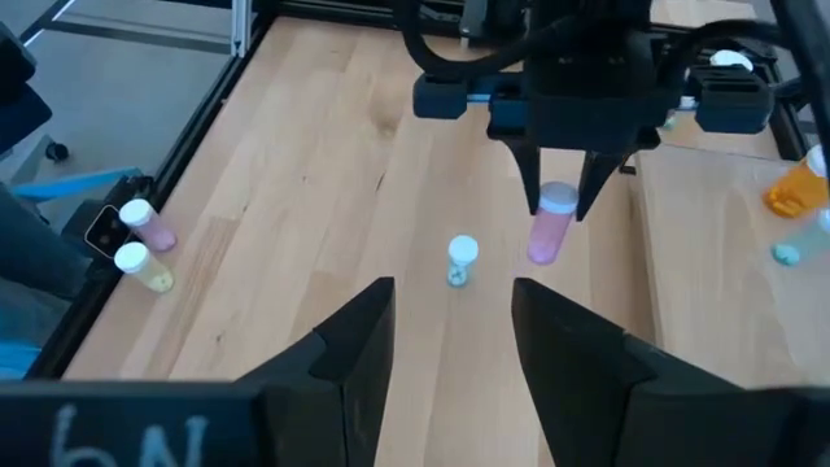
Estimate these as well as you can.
Give your best guess for how wide the pink bottle at <551, 231> is. Answer in cm.
Somewhere near 2.4 cm.
I'm trying to tell which is farther from the camera, the pink bottle at <551, 231> or the yellowish at <140, 266>.
The yellowish is the farther one.
Compute the norm of the vector from the yellowish at <140, 266> to the pink bottle at <551, 231>. Answer in cm.
Close to 34.6 cm.
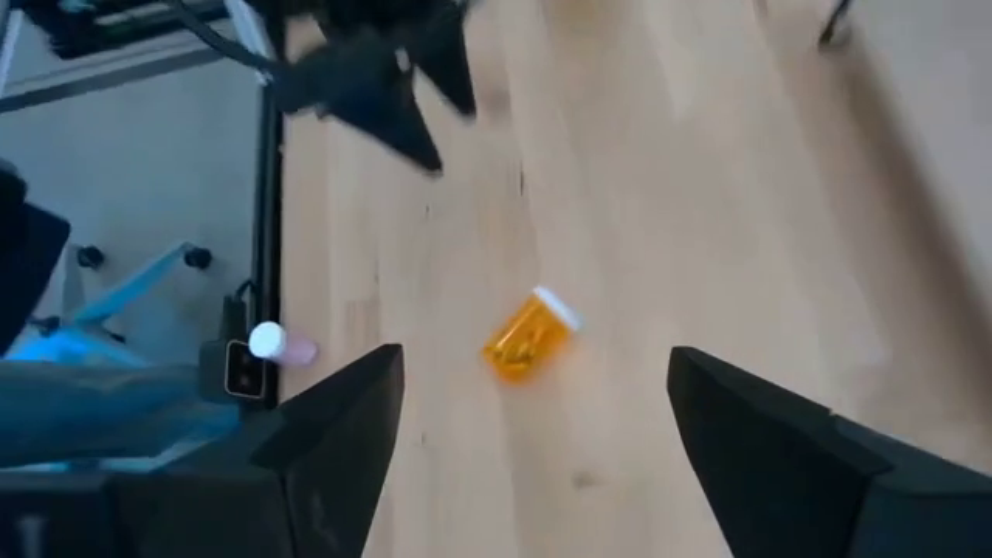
Give your best guess for how wide the bottle at <527, 335> is. Answer in cm.
Somewhere near 4.6 cm.
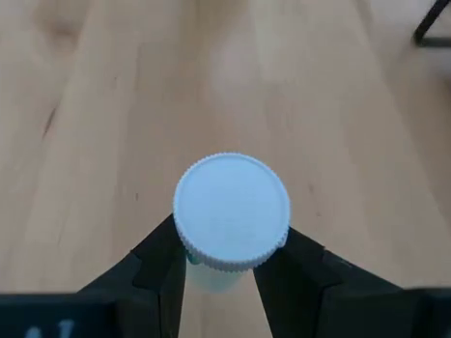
Give your best guess for how wide the small green-bodied bottle at <232, 212> is. Answer in cm.
Somewhere near 2.6 cm.
